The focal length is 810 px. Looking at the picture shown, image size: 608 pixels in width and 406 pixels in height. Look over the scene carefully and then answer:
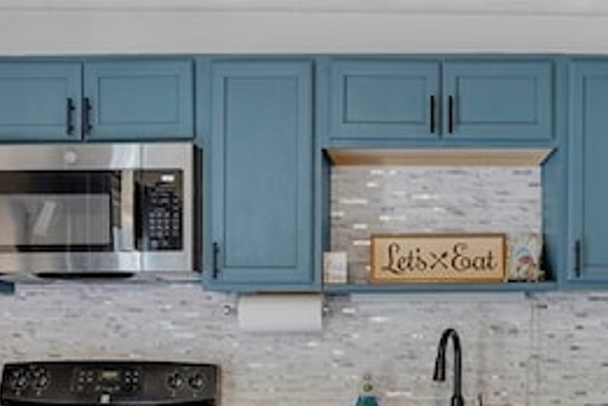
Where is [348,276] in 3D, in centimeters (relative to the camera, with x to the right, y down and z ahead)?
(17, 28, 301)

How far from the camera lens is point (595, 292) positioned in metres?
2.83

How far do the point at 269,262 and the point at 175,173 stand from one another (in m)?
0.42

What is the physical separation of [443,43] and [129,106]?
1.16 m

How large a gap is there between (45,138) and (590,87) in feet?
6.15

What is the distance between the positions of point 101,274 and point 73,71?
71cm

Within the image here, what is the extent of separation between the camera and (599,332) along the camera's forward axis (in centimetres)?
291

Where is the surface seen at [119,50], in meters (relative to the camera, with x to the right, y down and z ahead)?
(-0.67, -0.55, 3.26)

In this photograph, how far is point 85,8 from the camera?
128 inches

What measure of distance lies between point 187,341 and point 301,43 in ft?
3.94

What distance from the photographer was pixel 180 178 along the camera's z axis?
2.80 meters

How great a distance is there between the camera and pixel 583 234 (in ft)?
8.78

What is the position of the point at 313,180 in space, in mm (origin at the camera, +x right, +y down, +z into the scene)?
(38, -70, 2805)

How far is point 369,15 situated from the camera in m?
3.13

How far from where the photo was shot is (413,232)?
9.95 feet

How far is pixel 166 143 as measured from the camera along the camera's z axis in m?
2.84

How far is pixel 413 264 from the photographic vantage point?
9.50 ft

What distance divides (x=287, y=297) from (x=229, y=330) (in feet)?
1.06
